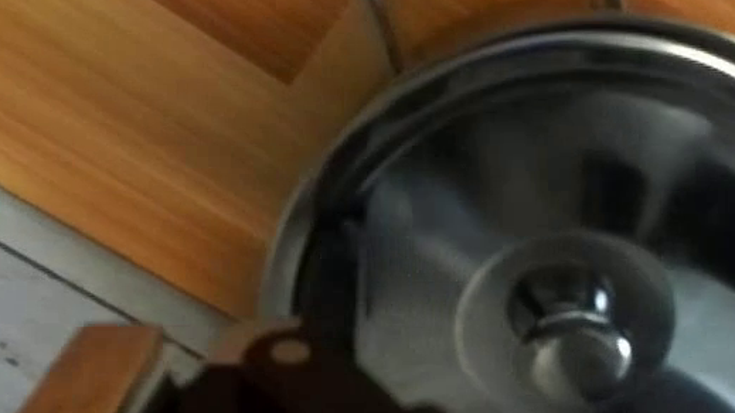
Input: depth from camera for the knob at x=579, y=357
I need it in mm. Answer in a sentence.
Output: The camera is 169 mm from the knob at x=579, y=357.
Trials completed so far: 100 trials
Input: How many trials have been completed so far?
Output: A total of 100 trials have been completed so far.
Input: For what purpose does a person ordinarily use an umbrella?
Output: A person ordinarily uses an umbrella to stay dry in the rain.
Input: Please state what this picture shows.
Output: The picture shows a close view of a shiny metal lid with a rounded knob, next to a wood-grain surface.
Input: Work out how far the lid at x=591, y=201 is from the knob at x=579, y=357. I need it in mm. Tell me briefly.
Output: 26 mm or so.
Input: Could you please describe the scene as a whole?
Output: A round, reflective metal lid takes up much of the right side of the view. Orange-brown wood-grain panels are visible at the upper left, with a pale grey surface at the left edge. Dark and orange-brown parts, somewhat blurred, appear along the bottom edge.
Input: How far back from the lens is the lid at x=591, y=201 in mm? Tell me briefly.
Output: Roughly 166 mm from the viewpoint.
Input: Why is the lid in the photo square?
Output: The lid is not square; it is round.
